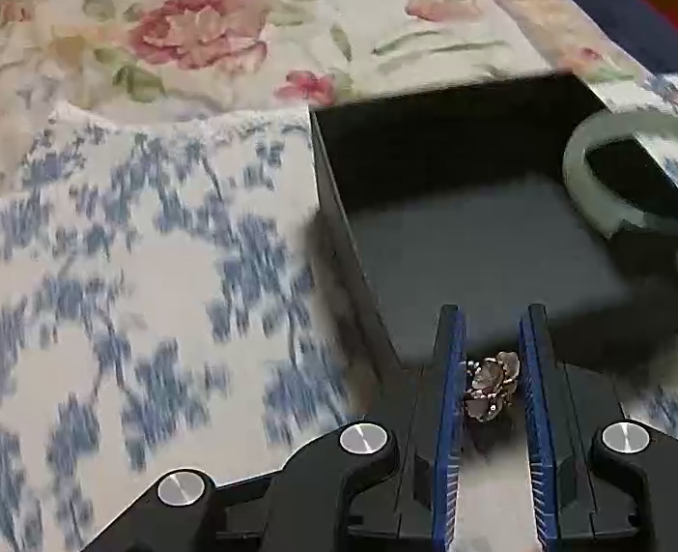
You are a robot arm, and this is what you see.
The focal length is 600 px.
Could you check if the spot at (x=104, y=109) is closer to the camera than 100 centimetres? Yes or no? yes
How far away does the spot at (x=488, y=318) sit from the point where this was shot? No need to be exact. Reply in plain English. From where the picture was taken, the spot at (x=488, y=318) is about 24 centimetres away.
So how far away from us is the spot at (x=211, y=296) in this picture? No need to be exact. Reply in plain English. In this image, the depth of the spot at (x=211, y=296) is roughly 26 centimetres.
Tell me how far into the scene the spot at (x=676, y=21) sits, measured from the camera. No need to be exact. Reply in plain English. The z-distance from the camera to the spot at (x=676, y=21) is 144 centimetres.
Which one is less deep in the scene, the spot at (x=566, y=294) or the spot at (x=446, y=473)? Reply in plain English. The nearer to the camera, of the spot at (x=566, y=294) and the spot at (x=446, y=473), is the spot at (x=446, y=473).
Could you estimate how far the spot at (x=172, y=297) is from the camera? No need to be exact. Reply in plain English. In this image, the depth of the spot at (x=172, y=297) is roughly 26 centimetres.
